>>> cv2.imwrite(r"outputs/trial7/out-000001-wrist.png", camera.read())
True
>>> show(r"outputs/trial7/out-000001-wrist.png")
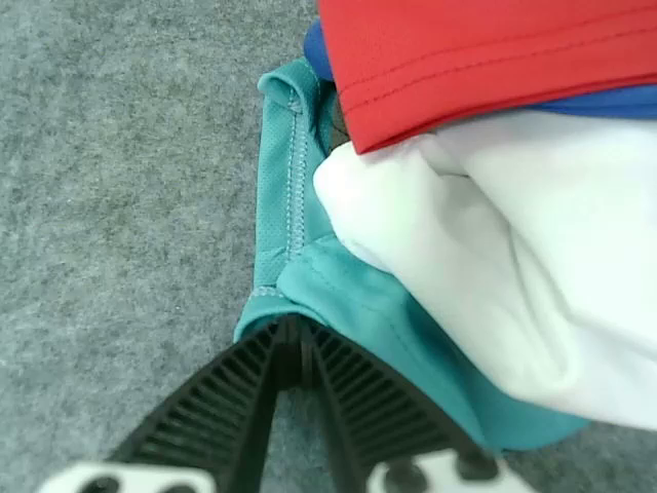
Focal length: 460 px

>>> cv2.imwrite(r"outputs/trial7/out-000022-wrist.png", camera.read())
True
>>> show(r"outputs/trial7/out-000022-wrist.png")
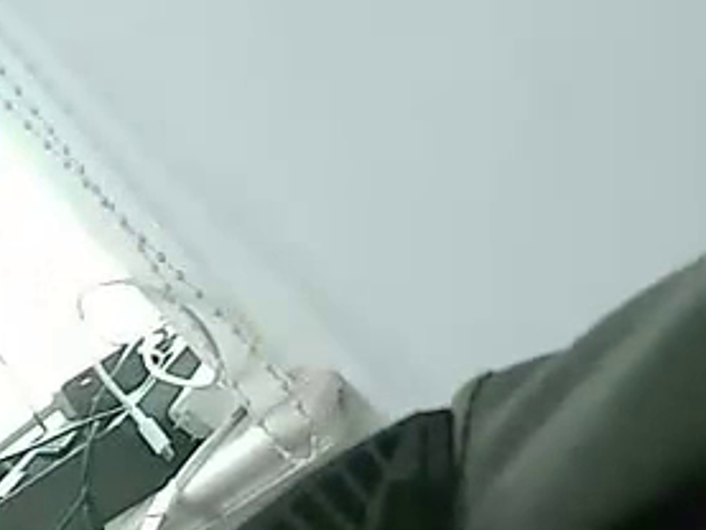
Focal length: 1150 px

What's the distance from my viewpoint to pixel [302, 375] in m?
0.694 meters

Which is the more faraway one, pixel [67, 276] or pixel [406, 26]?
Pixel [67, 276]

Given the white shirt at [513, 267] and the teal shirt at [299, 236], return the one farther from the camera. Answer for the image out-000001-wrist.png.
The teal shirt

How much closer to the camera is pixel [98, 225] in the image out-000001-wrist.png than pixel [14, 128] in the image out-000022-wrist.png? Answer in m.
0.525 meters

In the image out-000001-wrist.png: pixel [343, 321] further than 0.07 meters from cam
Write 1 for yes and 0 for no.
1

